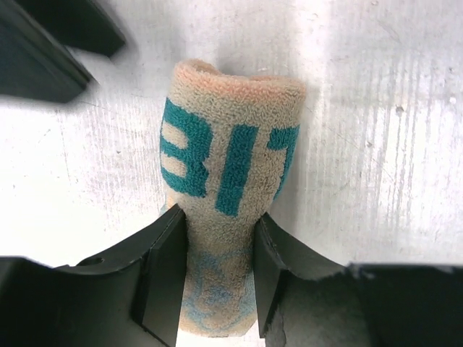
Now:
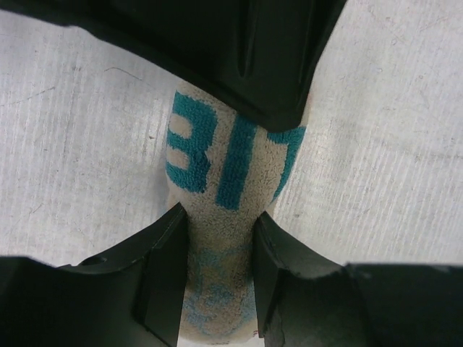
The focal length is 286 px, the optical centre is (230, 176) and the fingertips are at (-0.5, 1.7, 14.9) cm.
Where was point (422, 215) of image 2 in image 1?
[433, 181]
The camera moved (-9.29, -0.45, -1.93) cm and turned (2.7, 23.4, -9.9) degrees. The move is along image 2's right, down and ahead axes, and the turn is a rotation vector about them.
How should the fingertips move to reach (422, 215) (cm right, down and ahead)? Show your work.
Match in image 1: (433, 181)
Lens distortion: small
Corrected for the turn = (433, 181) rotated by (-2.7, -23.4, 9.9) degrees = (287, 213)
Disparity in x = 287 - 422 = -135 px
Pixels from centre = 287 - 230 = 57 px
Depth = (focal length * move right - pixels from centre * move ahead) / disparity = (286 * (-9.29) - 57 * (-1.93)) / (-135) = (-2656.94 - (-110.01)) / (-135) = -2546.93 / (-135) = 18.9 cm
Right of the camera ≈ 12.9 cm
Down from the camera ≈ 2.6 cm
Offset = (right, down, depth) - fingertips = (12.9, 2.6, 18.9) - (-0.5, 1.7, 14.9) = (13.4, 0.9, 4.0) cm
If I closed now, would that point be between the fingertips? no
